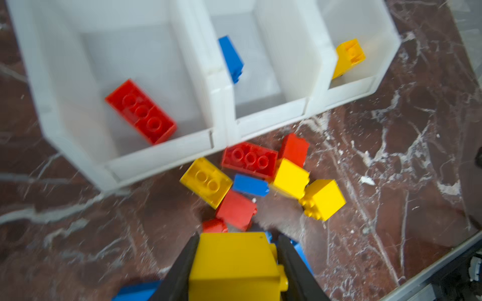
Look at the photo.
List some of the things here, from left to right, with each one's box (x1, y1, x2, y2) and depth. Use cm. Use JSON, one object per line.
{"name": "white compartment box", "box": [7, 0, 232, 190], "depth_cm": 21.4}
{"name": "red toy brick", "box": [105, 79, 177, 144], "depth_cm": 17.4}
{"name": "white compartment box", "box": [192, 0, 337, 145], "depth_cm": 21.5}
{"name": "red toy brick", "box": [202, 218, 228, 233], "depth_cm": 17.1}
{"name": "red toy brick", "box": [216, 190, 257, 231], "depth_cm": 19.3}
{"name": "blue toy brick", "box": [218, 36, 244, 84], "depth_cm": 19.7}
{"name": "red toy brick", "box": [221, 142, 278, 179], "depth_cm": 20.3}
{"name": "blue toy brick", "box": [232, 174, 269, 197], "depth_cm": 18.3}
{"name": "red toy brick", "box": [278, 133, 309, 168], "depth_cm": 22.4}
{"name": "white compartment box", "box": [309, 0, 401, 115], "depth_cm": 22.8}

